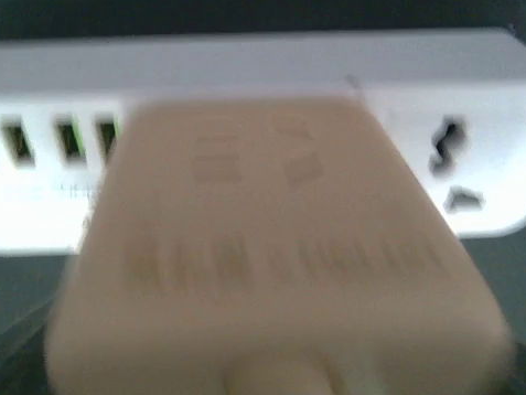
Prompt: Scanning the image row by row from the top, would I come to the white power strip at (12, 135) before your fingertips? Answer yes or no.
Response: yes

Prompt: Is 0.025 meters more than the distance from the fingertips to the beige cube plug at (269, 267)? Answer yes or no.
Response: no

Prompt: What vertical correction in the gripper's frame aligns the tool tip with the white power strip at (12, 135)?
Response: 3 centimeters up

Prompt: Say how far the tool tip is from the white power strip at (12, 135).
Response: 7 centimeters

